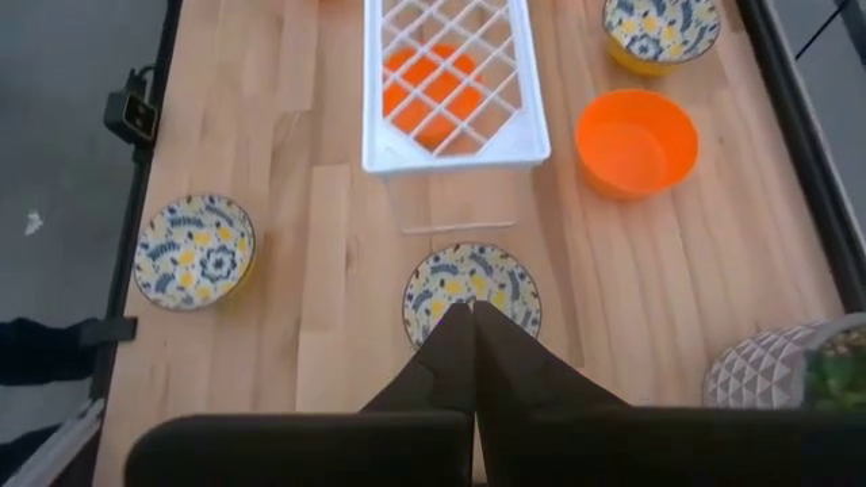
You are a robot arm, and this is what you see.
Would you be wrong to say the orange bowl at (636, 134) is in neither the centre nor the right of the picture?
yes
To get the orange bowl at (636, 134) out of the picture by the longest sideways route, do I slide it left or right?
left
